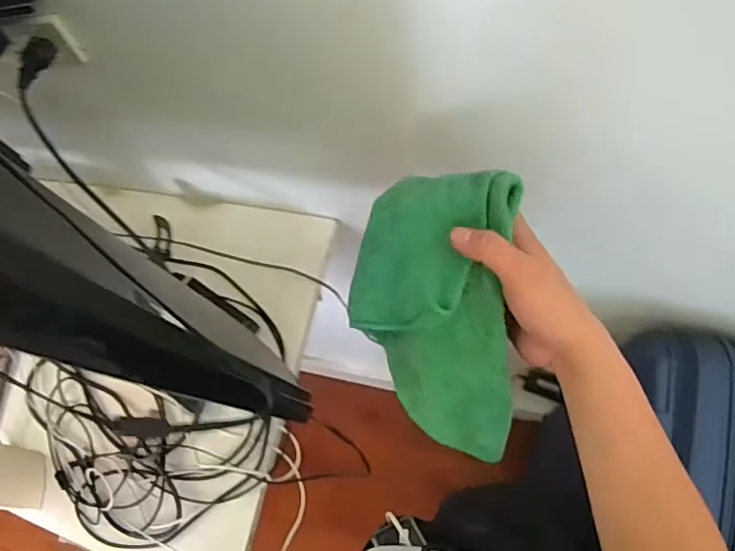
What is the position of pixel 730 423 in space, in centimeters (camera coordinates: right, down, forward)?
(45.6, 17.6, 62.7)

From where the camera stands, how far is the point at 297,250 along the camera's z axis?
2.398 ft

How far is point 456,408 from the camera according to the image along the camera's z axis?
0.459 metres

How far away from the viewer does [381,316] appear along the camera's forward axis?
18.41 inches

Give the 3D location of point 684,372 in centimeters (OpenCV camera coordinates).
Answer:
(39.8, 11.5, 66.4)

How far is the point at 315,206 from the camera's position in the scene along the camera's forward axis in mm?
725

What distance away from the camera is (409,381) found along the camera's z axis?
471mm

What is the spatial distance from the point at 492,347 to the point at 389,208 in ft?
0.441

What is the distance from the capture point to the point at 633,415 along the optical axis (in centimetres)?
36.6

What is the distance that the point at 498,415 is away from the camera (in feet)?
1.518

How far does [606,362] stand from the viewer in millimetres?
379

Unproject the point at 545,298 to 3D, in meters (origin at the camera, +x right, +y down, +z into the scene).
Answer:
(0.117, 0.014, 0.381)

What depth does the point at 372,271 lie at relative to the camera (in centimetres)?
47.4
